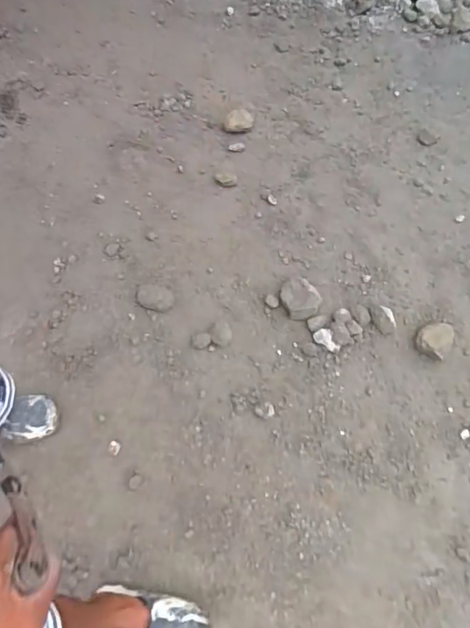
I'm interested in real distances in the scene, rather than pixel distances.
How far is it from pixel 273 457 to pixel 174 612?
404 millimetres

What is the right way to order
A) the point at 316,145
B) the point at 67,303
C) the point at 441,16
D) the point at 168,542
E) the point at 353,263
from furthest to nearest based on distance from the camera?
the point at 441,16 > the point at 316,145 > the point at 353,263 > the point at 67,303 > the point at 168,542

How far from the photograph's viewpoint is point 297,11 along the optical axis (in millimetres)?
1977

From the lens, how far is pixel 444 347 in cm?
137.8

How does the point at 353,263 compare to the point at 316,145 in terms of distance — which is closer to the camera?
the point at 353,263

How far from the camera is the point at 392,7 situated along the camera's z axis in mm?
2059

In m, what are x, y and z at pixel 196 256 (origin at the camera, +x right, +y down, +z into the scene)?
(-0.127, -0.191, 1.440)

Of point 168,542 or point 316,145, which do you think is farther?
point 316,145

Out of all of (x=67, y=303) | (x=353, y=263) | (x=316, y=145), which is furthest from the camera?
(x=316, y=145)

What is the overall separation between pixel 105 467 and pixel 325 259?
891 mm

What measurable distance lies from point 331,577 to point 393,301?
74.7 centimetres

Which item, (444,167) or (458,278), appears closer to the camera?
(458,278)

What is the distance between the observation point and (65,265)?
4.448 ft

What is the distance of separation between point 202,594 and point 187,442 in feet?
1.053

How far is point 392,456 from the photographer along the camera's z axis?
52.87 inches

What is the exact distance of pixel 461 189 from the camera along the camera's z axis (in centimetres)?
171.5

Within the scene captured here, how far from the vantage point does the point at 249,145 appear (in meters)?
1.649

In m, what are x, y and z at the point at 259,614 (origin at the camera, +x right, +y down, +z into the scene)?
(0.044, 0.668, 1.205)

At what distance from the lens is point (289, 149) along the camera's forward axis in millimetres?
1692

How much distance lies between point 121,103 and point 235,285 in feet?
2.946

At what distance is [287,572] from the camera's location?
1.229m

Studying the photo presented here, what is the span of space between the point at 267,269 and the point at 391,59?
1.272m

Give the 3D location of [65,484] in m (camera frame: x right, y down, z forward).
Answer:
(-0.431, 0.416, 1.192)
